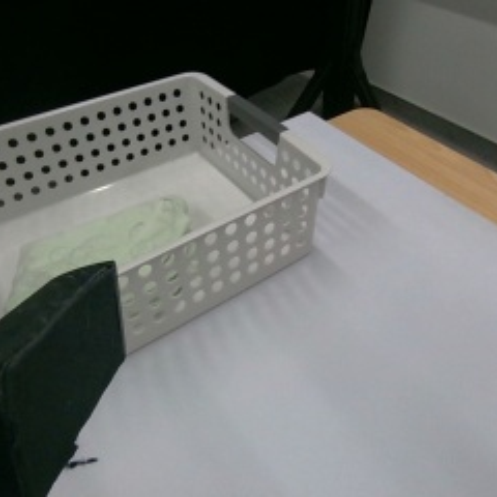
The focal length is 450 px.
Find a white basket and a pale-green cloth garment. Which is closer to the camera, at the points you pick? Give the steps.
White basket: at (114, 166), depth: about 42.8 cm
Pale-green cloth garment: at (121, 237), depth: about 35.8 cm
Comparison: 35.8 < 42.8
Closer to the camera: pale-green cloth garment
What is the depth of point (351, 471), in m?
0.25
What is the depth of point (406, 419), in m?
0.27
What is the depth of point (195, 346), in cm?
30.6
